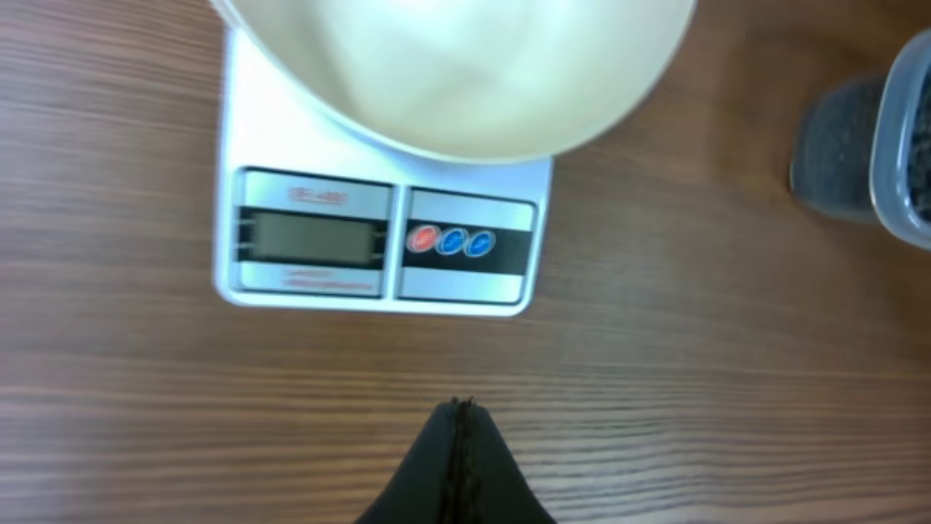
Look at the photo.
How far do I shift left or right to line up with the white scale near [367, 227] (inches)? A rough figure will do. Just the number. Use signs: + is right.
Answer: -2
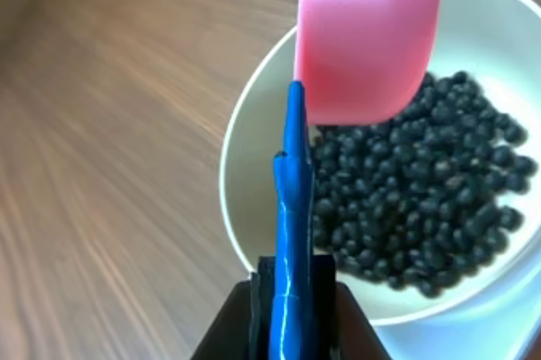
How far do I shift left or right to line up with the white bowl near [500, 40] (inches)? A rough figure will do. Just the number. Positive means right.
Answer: 4
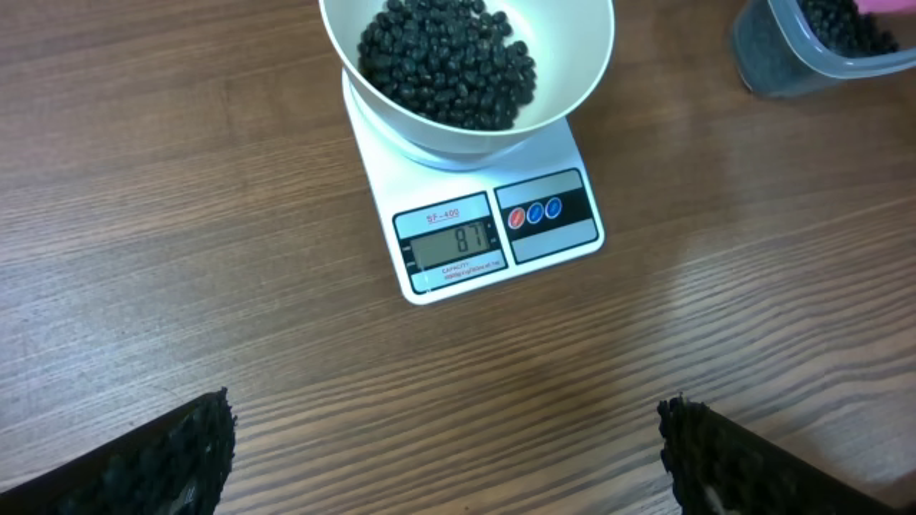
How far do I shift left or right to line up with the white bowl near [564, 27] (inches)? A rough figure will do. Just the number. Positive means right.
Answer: 3
